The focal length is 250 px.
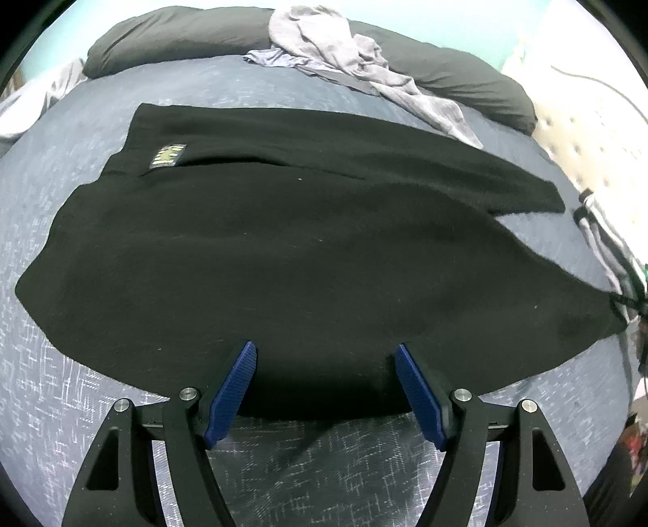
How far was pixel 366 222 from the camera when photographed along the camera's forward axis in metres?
0.177

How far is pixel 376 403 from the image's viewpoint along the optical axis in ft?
0.432

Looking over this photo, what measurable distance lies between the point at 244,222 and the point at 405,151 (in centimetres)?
21.0

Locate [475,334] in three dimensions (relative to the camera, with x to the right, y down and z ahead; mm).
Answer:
(119, 48, 168)

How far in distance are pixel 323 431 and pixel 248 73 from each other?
61.8 cm

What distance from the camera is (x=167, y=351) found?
0.375 feet

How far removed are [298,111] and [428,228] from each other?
0.229m

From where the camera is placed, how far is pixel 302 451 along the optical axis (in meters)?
0.112

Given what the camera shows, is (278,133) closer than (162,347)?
No

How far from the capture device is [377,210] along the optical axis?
0.182 meters

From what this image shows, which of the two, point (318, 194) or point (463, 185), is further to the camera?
point (463, 185)

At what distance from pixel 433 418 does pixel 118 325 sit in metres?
0.173

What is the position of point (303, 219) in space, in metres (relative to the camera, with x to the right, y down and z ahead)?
(-0.015, -0.038, 0.169)

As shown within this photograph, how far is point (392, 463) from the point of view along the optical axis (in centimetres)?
11.5

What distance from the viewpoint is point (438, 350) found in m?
0.155

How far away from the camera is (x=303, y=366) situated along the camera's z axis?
12.7 cm

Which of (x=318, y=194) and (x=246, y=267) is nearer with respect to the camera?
(x=246, y=267)
